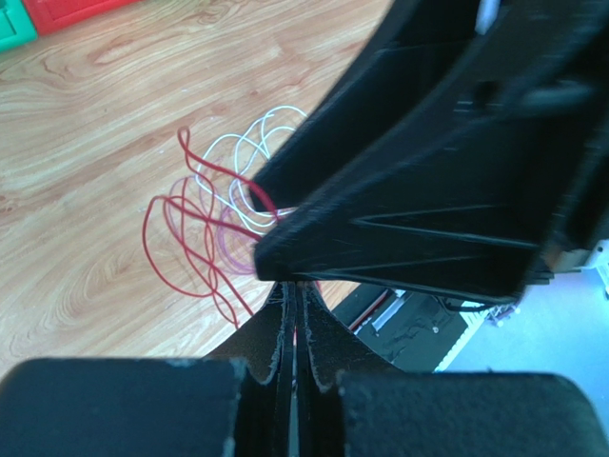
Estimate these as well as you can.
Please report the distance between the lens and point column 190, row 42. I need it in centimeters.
Somewhere near 45.2 centimeters.

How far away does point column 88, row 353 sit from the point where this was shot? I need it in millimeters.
362 millimeters from the camera.

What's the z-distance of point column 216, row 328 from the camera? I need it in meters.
0.419 meters or so.

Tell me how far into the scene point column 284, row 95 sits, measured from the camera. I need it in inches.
Roughly 19.6 inches.

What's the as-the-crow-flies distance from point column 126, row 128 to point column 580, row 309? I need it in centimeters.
Close to 76.1 centimeters.

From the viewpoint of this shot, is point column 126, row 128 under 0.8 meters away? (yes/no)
Yes

